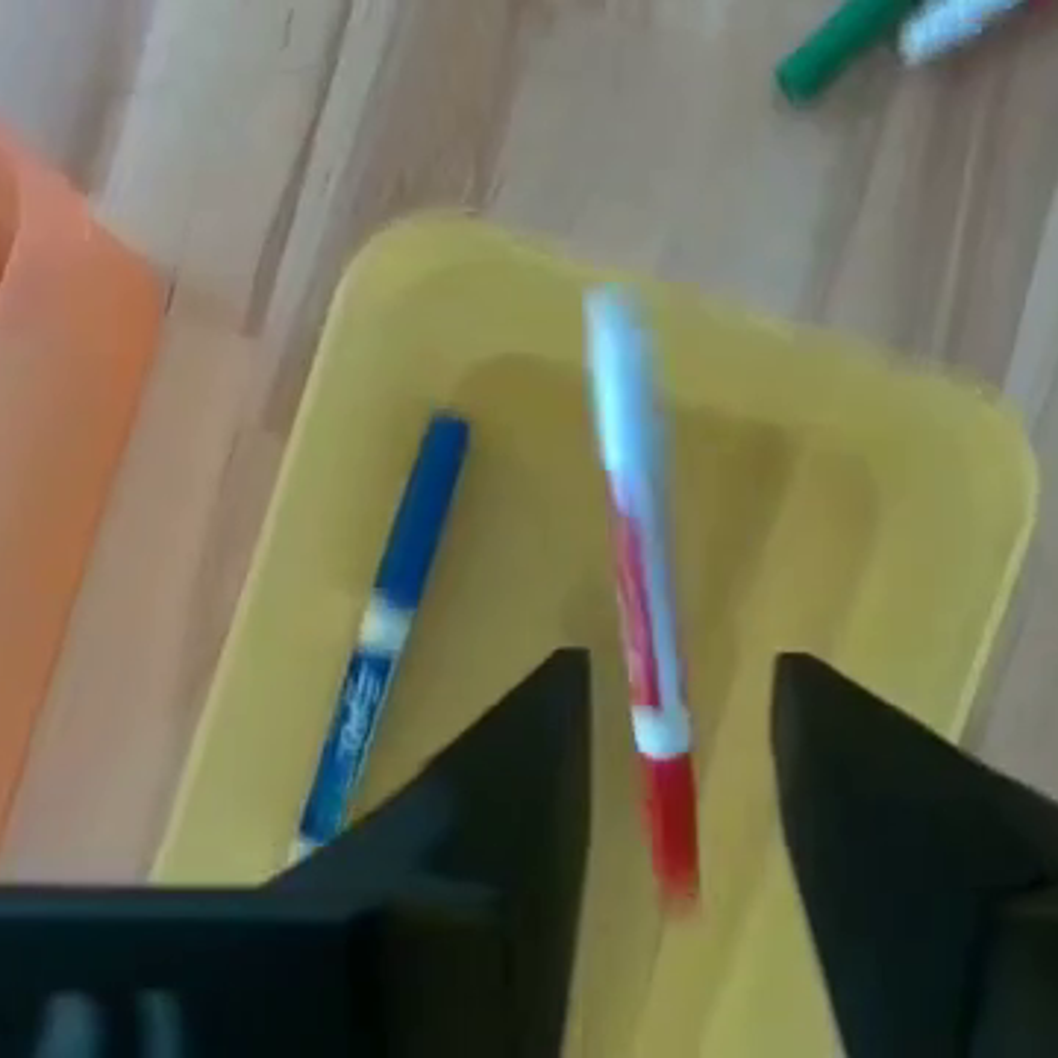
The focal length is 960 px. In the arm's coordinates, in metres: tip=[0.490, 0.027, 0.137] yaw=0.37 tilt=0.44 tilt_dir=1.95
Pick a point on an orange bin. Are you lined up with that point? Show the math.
Orange bin: at (63, 354)
Where the gripper would land: (657, 664)
Gap right in the picture ≈ -0.120 m
Gap up in the picture ≈ 0.063 m
Picture right, in the arm's axes = (cos(yaw), sin(yaw)) = (cos(0.37), sin(0.37)) = (0.932, 0.362)
Picture up, in the arm's axes = (-sin(yaw), cos(yaw)) = (-0.362, 0.932)
Move = gap right · picture right + gap up · picture up = -0.120 · (0.932, 0.362) + 0.063 · (-0.362, 0.932) = (-0.135, 0.015) m
Target = tip + move = (0.490, 0.027) + (-0.135, 0.015) = (0.355, 0.042) m
Distance to move = √((-0.135)² + 0.015²) = 0.136 m
Lined up (within 0.02 m)? 0.136 ≥ 0.02, so no
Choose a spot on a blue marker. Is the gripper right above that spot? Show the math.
Blue marker: at (392, 624)
Where the gripper would land: (657, 664)
Gap right in the picture ≈ -0.061 m
Gap up in the picture ≈ 0.010 m
Picture right, in the arm's axes = (cos(yaw), sin(yaw)) = (cos(0.37), sin(0.37)) = (0.932, 0.362)
Picture up, in the arm's axes = (-sin(yaw), cos(yaw)) = (-0.362, 0.932)
Move = gap right · picture right + gap up · picture up = -0.061 · (0.932, 0.362) + 0.010 · (-0.362, 0.932) = (-0.060, -0.013) m
Target = tip + move = (0.490, 0.027) + (-0.060, -0.013) = (0.430, 0.014) m
Distance to move = √((-0.060)² + (-0.013)²) = 0.061 m
Lined up (within 0.02 m)? 0.061 ≥ 0.02, so no
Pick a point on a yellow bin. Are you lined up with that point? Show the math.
Yellow bin: at (959, 474)
Where the gripper would land: (657, 664)
Gap right in the picture ≈ 0.057 m
Gap up in the picture ≈ 0.038 m
Picture right, in the arm's axes = (cos(yaw), sin(yaw)) = (cos(0.37), sin(0.37)) = (0.932, 0.362)
Picture up, in the arm's axes = (-sin(yaw), cos(yaw)) = (-0.362, 0.932)
Move = gap right · picture right + gap up · picture up = 0.057 · (0.932, 0.362) + 0.038 · (-0.362, 0.932) = (0.039, 0.056) m
Target = tip + move = (0.490, 0.027) + (0.039, 0.056) = (0.529, 0.083) m
Distance to move = √(0.039² + 0.056²) = 0.068 m
Lined up (within 0.02 m)? 0.068 ≥ 0.02, so no
